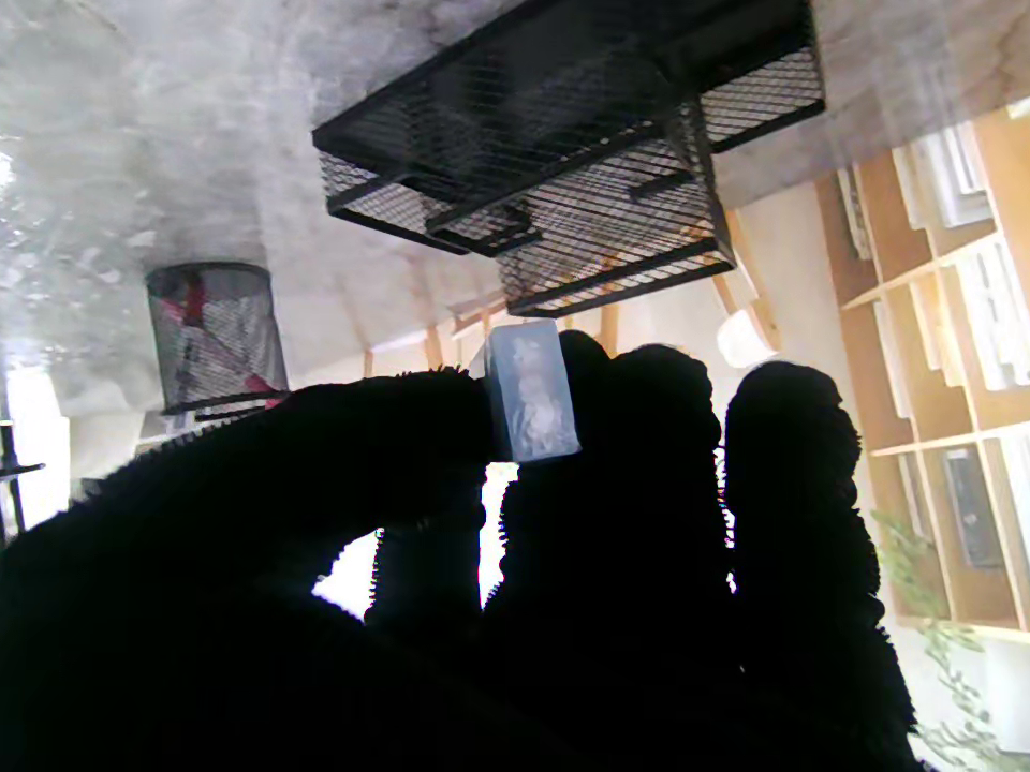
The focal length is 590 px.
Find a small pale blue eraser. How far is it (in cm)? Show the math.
Pixel: (524, 360)
Edge pixels: (516, 325), (541, 459)
Size in pixels = √((541 − 516)² + (459 − 325)²) = 136 px
Physical size ≈ 2.2 cm
Distance = focal length × physical size / size in pixels = 590 × 2.2 / 136 = 9.5 cm
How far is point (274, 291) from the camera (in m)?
0.480
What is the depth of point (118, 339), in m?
0.525
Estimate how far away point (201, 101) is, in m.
0.234
